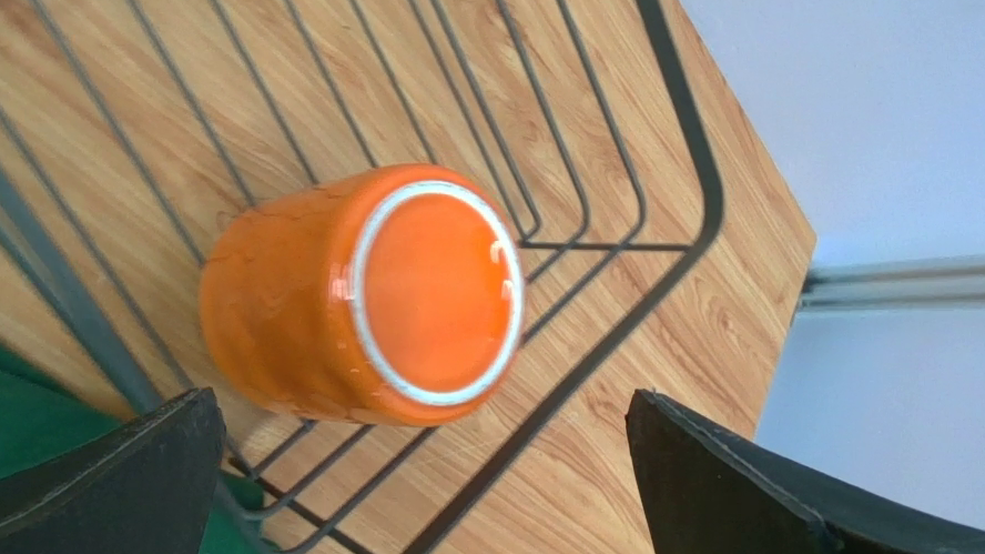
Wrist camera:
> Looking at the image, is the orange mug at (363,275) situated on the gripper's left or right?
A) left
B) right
A
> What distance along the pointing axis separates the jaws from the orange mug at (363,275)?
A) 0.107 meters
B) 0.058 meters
B
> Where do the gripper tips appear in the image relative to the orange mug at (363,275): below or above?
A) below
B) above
A
